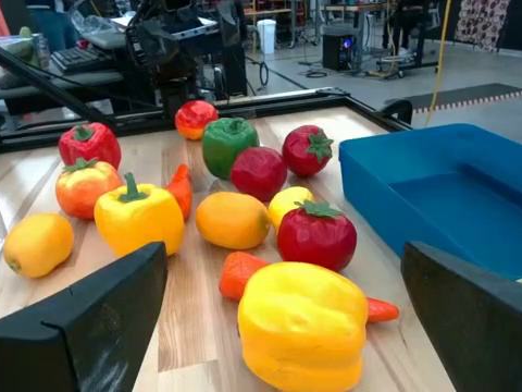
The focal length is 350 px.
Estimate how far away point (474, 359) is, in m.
0.077
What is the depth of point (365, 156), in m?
0.441
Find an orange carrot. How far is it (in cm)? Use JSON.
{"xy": [384, 311], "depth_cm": 26.3}
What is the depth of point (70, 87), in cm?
92.8
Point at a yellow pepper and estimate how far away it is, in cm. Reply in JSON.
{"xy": [302, 308], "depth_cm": 20.6}
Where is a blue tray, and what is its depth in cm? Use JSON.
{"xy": [451, 188], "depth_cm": 43.8}
